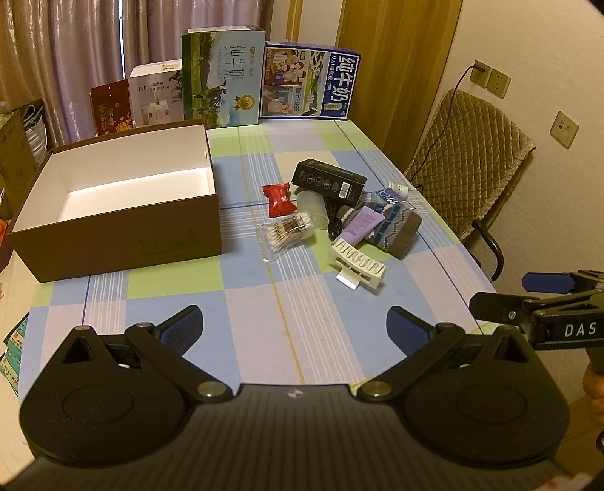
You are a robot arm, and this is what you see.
How much distance separates the camera from the spot at (90, 223) in cm? Roughly is fine. Number only.
29
Report the point-to-point distance between the matt cardboard box at (124, 234) and the spot at (170, 168). Give it in cm. Roughly is fine. Number only.
26
Has the woven checked tablecloth at (294, 314) got more than 20 cm of space between it and the camera? Yes or no?
yes
From where this photo was taken, how far away is the matt cardboard box at (124, 234) in cm? Roughly is fine. Number only.
32
Give the 3D distance separating the spot at (268, 304) and the spot at (145, 20). Give it in cm. Roughly is fine. Number only.
154
is the spot at (145, 20) nearer to camera compared to the spot at (268, 304)
Yes or no?
no
Is the spot at (400, 165) in excess of 300 cm from the lens? Yes or no?
no
